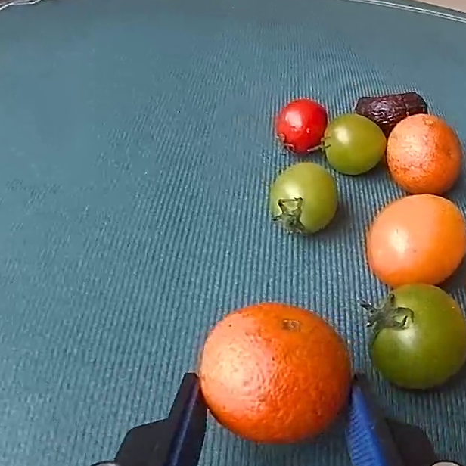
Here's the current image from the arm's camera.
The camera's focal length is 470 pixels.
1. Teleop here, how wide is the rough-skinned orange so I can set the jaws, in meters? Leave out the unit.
0.038
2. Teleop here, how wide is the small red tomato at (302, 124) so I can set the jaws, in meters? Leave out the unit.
0.026
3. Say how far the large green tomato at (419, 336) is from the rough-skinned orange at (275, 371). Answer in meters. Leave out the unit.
0.056
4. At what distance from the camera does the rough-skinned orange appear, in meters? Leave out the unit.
0.105
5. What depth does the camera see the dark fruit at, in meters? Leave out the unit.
0.224
